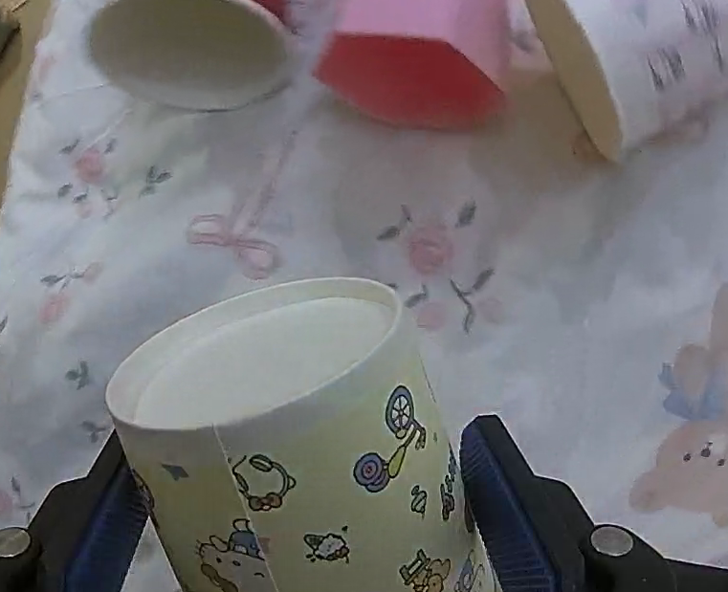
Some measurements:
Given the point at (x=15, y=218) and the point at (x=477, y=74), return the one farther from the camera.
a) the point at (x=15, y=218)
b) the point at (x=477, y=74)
a) the point at (x=15, y=218)
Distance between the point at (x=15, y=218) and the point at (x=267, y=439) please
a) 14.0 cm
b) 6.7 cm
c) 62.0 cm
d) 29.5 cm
d) 29.5 cm
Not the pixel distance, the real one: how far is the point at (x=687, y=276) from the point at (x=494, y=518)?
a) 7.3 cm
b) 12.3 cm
b) 12.3 cm
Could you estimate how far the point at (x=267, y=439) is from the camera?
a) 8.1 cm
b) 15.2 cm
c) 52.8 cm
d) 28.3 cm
a) 8.1 cm
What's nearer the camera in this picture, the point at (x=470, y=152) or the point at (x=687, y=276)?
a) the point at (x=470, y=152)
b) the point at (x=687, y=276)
b) the point at (x=687, y=276)
